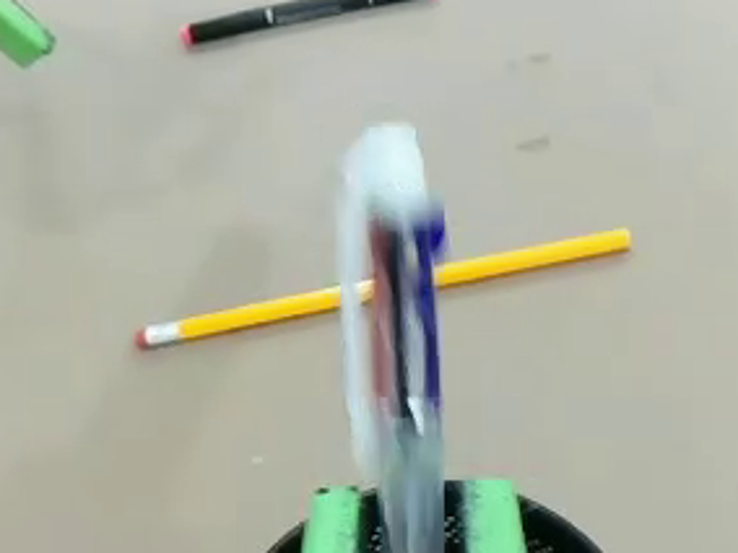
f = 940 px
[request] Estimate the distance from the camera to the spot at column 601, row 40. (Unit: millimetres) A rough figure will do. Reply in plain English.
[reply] The distance between the lens and the spot at column 601, row 40 is 418mm.
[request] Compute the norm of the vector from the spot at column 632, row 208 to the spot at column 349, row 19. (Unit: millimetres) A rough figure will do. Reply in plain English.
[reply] The actual distance between the spot at column 632, row 208 and the spot at column 349, row 19 is close to 190mm.
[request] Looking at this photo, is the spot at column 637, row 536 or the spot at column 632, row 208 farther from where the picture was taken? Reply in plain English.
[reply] Given the spot at column 637, row 536 and the spot at column 632, row 208, the farther one from the lens is the spot at column 632, row 208.
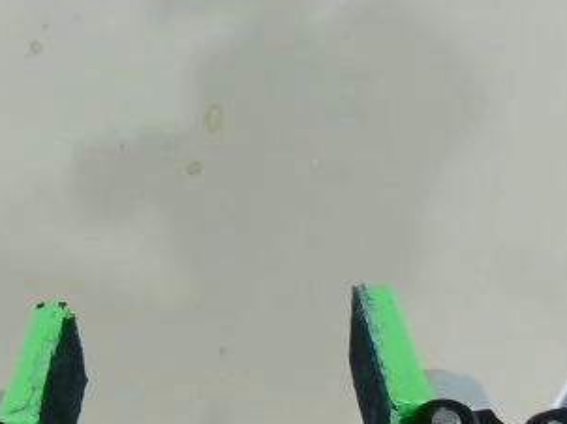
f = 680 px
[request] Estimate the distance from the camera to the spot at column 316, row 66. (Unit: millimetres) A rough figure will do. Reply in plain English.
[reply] The distance between the lens and the spot at column 316, row 66 is 276mm.
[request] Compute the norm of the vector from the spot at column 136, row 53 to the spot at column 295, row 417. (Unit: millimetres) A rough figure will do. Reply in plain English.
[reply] The actual distance between the spot at column 136, row 53 and the spot at column 295, row 417 is close to 196mm.
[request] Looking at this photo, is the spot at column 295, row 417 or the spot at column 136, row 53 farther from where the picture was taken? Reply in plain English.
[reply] Given the spot at column 295, row 417 and the spot at column 136, row 53, the farther one from the lens is the spot at column 295, row 417.
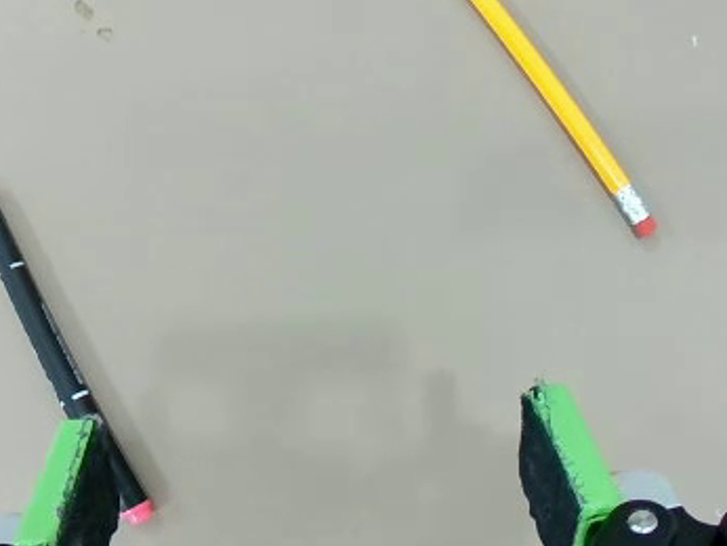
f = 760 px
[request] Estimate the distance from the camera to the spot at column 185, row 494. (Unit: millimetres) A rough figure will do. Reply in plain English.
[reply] The distance between the lens and the spot at column 185, row 494 is 252mm.
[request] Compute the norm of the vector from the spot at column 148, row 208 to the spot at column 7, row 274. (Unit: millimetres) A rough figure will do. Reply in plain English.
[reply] The actual distance between the spot at column 148, row 208 and the spot at column 7, row 274 is close to 57mm.
